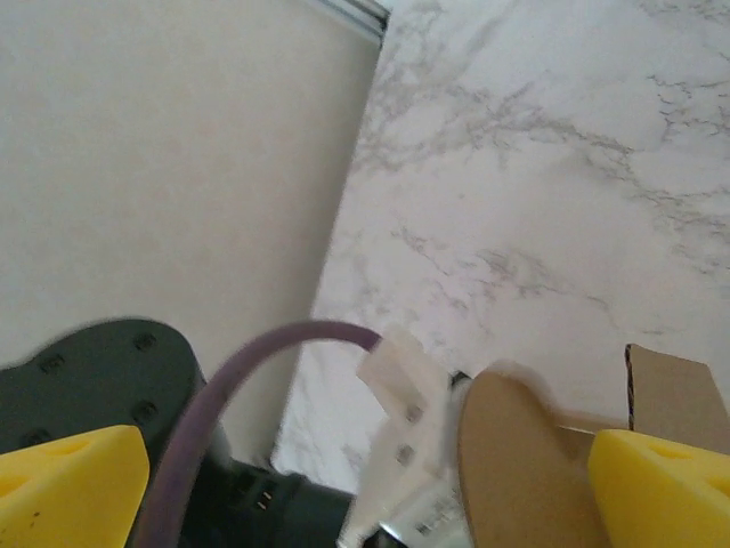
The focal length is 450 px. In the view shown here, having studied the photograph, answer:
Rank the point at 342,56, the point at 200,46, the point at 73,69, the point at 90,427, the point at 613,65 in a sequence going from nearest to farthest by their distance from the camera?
the point at 90,427, the point at 613,65, the point at 73,69, the point at 200,46, the point at 342,56

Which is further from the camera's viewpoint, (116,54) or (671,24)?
(116,54)

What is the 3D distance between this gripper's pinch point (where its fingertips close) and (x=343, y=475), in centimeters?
46.9

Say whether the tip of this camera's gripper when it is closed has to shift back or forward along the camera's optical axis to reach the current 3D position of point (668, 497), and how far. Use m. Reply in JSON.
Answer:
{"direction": "back", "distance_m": 0.023}

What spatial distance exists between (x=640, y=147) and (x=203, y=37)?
1.744 feet

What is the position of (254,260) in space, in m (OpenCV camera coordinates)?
(-0.164, -0.025, 0.673)

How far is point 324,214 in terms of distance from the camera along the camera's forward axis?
0.719 meters

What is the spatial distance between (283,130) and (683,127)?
509 millimetres

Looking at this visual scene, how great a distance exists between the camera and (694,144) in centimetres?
28.5

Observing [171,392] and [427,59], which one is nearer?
[171,392]

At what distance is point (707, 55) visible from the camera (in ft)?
0.945

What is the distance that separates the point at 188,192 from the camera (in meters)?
0.605

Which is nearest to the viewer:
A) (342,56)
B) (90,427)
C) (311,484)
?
(90,427)

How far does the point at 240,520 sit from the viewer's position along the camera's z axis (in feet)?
0.558

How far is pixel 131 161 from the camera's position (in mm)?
561

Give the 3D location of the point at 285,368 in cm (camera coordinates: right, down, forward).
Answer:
(-12.7, 14.6, 72.4)

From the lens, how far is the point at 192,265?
625 millimetres

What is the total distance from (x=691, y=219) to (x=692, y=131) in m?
0.059

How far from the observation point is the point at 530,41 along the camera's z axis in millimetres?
411

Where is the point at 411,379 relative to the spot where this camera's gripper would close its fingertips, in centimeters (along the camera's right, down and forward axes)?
(1.5, -0.3, 5.5)

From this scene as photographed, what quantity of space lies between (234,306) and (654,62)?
1.861 ft

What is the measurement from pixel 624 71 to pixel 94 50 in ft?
1.818

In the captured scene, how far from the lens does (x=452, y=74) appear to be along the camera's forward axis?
0.497m

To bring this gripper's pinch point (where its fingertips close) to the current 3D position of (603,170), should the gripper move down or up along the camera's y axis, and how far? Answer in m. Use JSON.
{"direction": "up", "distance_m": 0.115}

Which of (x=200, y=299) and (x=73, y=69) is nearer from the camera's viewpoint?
(x=73, y=69)

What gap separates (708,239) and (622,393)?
4.28 inches

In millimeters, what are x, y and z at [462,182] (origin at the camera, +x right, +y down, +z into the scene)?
(98, -96, 451)
